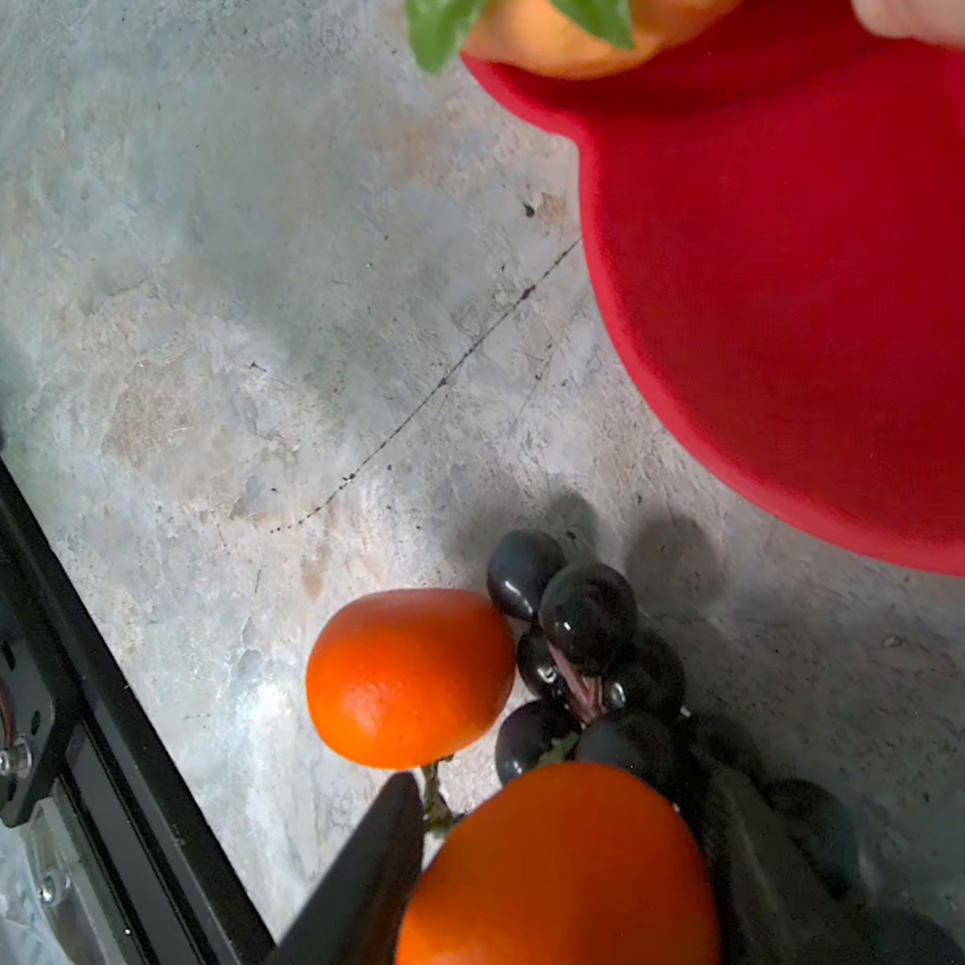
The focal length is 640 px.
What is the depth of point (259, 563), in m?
0.207
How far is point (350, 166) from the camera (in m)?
0.191
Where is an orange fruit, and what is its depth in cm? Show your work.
Pixel: (559, 918)
Edges: (414, 891), (711, 891)
Size in the image = 711 - 414 = 297 px
Actual size: about 3.5 cm
Depth = focal length * actual size / size in the image = 640 * 3.5 / 297 = 7.5 cm
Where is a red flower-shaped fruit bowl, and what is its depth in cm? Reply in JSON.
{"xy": [924, 339], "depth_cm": 8.4}
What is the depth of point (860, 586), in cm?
11.8
